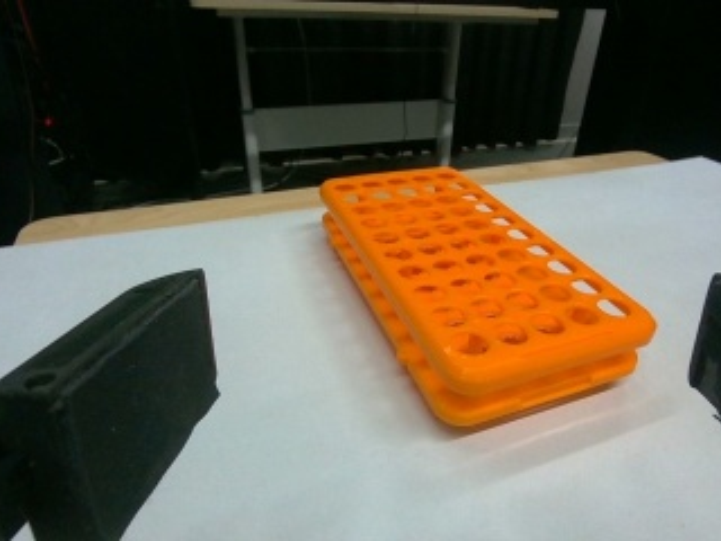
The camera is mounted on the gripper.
For pixel [271, 156] versus the orange tube rack @ [481, 289], closer to the camera is the orange tube rack @ [481, 289].
Looking through the camera, pixel [41, 25] is about 5.6 feet away.
Straight-line distance, pixel [82, 82] to the orange tube rack @ [481, 289]: 6.3 feet.
